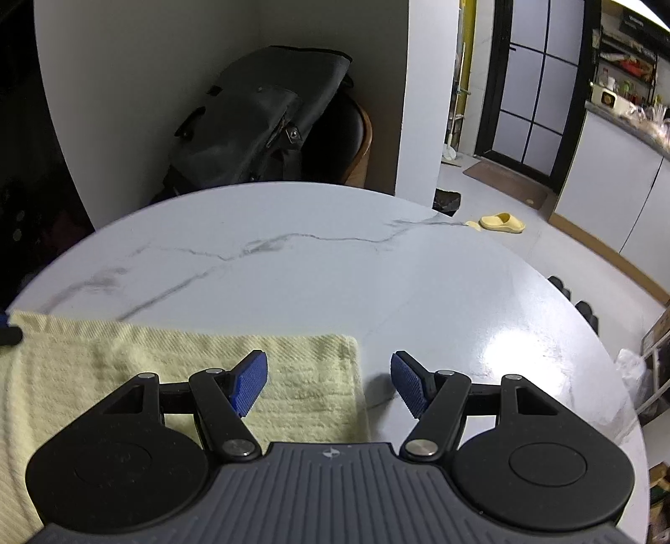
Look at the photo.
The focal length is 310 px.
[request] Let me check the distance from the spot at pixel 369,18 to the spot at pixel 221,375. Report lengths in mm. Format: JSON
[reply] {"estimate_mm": 687}
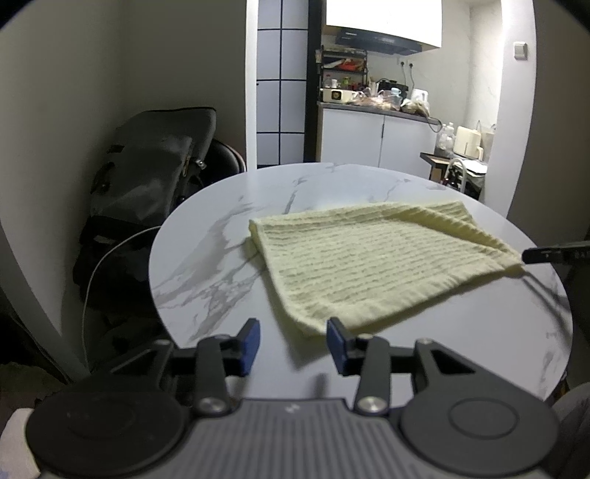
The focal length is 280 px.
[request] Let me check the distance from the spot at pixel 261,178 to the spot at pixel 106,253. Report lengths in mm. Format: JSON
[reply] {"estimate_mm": 455}
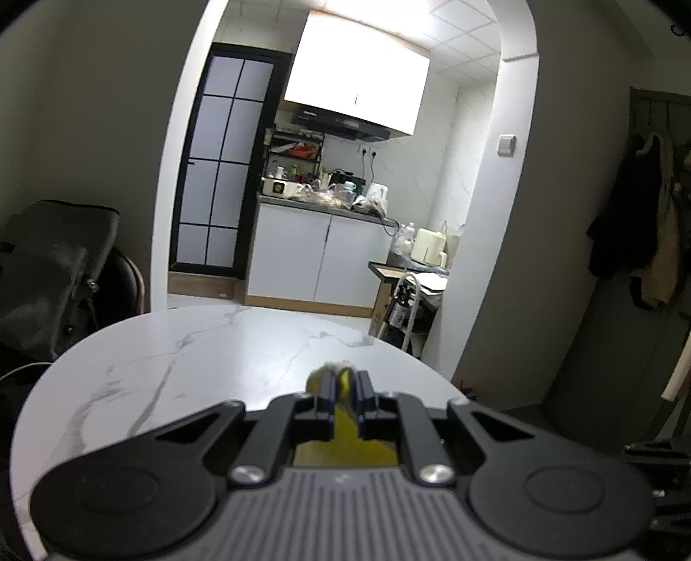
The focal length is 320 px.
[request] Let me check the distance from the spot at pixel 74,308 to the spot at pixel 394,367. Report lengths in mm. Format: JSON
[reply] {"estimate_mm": 662}
